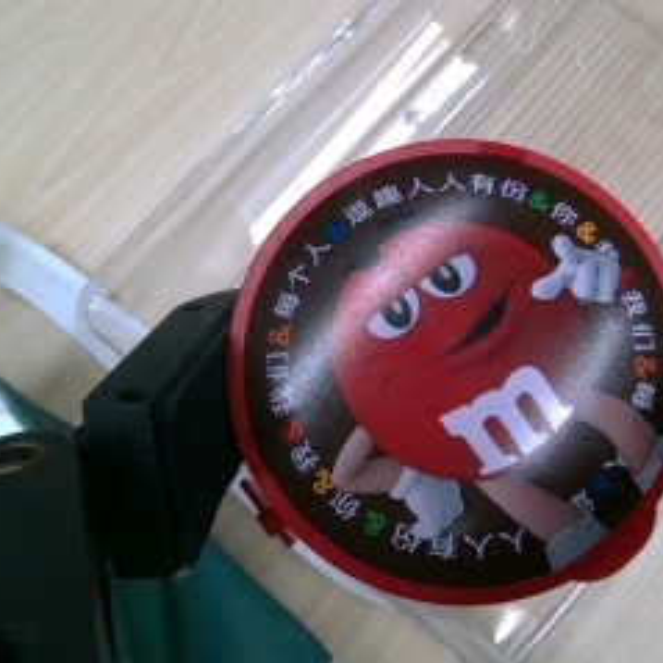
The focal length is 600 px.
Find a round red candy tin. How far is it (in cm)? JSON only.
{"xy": [461, 375], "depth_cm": 8.4}
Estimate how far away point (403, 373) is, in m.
0.085
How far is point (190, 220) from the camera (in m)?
0.259
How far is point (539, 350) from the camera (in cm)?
8.5
